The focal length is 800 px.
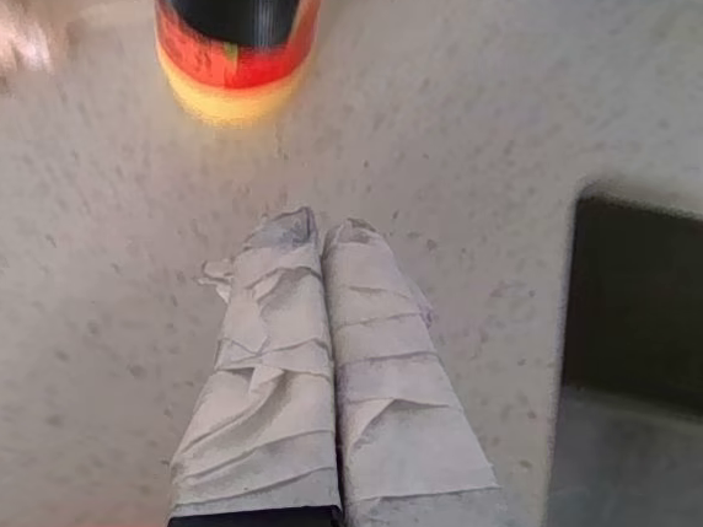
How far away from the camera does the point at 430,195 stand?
0.984 ft

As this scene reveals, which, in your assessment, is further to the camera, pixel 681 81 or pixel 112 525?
pixel 681 81

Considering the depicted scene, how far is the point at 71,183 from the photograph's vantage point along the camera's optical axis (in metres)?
0.28

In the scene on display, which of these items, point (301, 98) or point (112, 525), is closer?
point (112, 525)

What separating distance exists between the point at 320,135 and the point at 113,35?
3.53 inches

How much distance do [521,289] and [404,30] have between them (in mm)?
115

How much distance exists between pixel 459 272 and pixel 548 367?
0.04 m

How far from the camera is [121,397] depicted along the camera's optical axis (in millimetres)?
252

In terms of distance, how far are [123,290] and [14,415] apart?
55 millimetres

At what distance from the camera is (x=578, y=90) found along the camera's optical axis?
0.33 m

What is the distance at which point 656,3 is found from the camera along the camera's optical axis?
35.2 centimetres

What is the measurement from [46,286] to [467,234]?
0.492 feet

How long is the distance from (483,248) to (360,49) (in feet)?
0.31

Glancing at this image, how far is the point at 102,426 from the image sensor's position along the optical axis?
0.25 meters

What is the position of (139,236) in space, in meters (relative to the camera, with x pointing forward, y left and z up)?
(0.274, 0.075, 0.010)

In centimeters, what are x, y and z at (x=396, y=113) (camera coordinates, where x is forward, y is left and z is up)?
(31.1, -1.6, 5.7)

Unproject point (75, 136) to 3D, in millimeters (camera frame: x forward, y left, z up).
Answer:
(283, 101, 47)

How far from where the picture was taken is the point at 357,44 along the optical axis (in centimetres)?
32.1

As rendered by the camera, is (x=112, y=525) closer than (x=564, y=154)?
Yes

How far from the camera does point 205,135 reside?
29.3 cm

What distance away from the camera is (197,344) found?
264 millimetres
